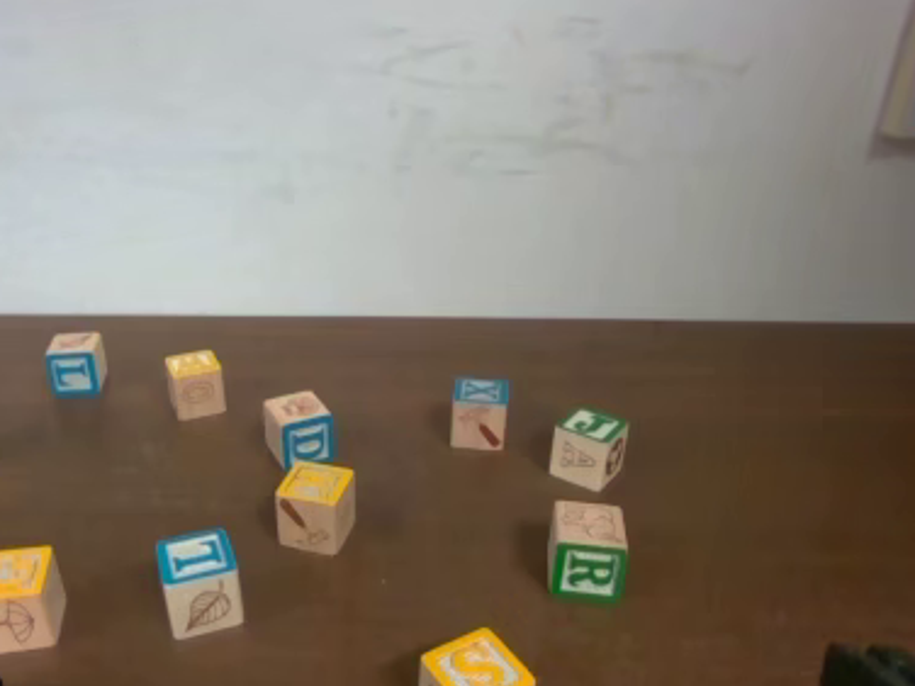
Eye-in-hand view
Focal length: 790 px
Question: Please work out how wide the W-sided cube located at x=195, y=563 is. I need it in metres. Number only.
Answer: 0.03

